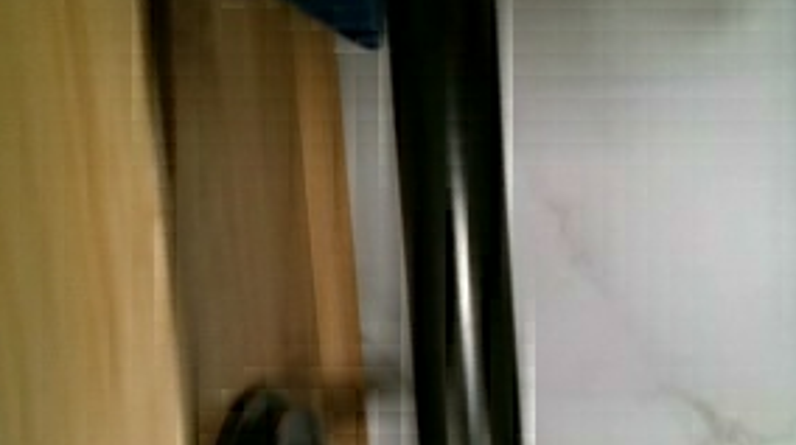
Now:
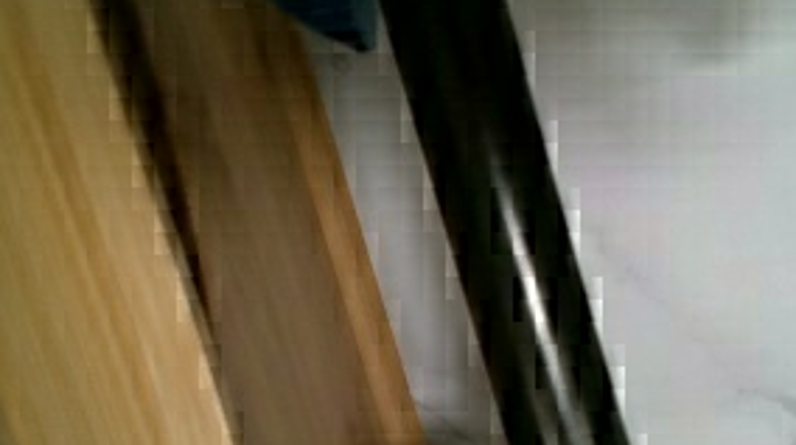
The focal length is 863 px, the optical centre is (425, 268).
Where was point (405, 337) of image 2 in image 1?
[365, 275]
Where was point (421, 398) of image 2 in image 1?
[368, 333]
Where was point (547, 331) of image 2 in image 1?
[475, 274]
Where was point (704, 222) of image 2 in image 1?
[661, 226]
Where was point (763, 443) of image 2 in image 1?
[672, 441]
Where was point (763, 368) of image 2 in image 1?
[686, 371]
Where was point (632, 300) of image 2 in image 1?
[579, 285]
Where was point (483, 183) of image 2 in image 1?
[445, 129]
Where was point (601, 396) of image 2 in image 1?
[511, 342]
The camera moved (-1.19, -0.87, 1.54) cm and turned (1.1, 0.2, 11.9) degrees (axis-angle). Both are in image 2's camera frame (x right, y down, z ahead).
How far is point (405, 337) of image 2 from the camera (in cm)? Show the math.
Same point in image 1: (365, 275)
Lens distortion: small
Corrected for the turn = (365, 275) rotated by (-1.1, -0.2, -11.9) degrees = (366, 304)
Disparity in x = 366 - 405 = -39 px
Pixels from centre = 366 - 425 = -59 px
Depth = (focal length × move right - pixels from centre × move ahead) / disparity = (863 × (-1.19) - (-59) × 1.54) / (-39) = (-1026.97 - (-90.86)) / (-39) = -936.11 / (-39) = 24.0 cm
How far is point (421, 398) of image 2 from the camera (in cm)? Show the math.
Same point in image 1: (368, 333)
Lens distortion: small
Corrected for the turn = (368, 333) rotated by (-1.1, -0.2, -11.9) degrees = (381, 360)
Disparity in x = 381 - 421 = -40 px
Pixels from centre = 381 - 425 = -44 px
Depth = (focal length × move right - pixels from centre × move ahead) / disparity = (863 × (-1.19) - (-44) × 1.54) / (-40) = (-1026.97 - (-67.76)) / (-40) = -959.21 / (-40) = 24.0 cm
